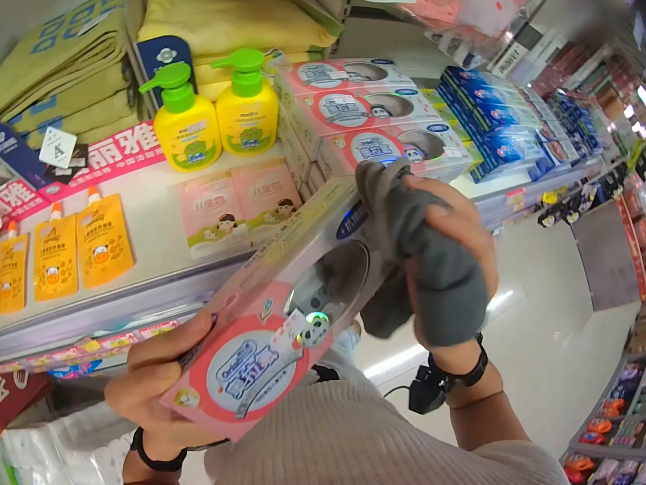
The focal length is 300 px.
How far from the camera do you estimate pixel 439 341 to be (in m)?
0.135

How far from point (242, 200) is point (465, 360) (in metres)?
0.283

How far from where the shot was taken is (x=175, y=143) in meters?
0.273

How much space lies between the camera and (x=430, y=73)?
1.946 ft

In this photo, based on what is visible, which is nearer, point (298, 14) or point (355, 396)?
point (298, 14)

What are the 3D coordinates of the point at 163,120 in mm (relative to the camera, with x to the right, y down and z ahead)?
(-156, -127, 247)

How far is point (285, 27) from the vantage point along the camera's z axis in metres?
0.234

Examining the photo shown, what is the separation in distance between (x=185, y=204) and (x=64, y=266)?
17.6cm

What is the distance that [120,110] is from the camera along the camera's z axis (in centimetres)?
22.4

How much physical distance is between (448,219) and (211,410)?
14.5 cm

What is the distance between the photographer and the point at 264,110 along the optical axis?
287 mm

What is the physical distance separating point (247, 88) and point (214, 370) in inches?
10.02

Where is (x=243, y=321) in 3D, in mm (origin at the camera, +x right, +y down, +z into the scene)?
(-35, 35, 123)

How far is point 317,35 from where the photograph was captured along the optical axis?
0.818ft

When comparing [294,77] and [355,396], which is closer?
[294,77]

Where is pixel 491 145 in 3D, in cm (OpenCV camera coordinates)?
(30.8, -17.5, 44.7)

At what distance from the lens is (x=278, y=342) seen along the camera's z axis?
0.442 ft

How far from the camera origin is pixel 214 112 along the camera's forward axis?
0.279 m

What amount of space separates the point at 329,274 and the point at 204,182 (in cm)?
21.7

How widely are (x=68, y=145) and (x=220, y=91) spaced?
17.7 centimetres
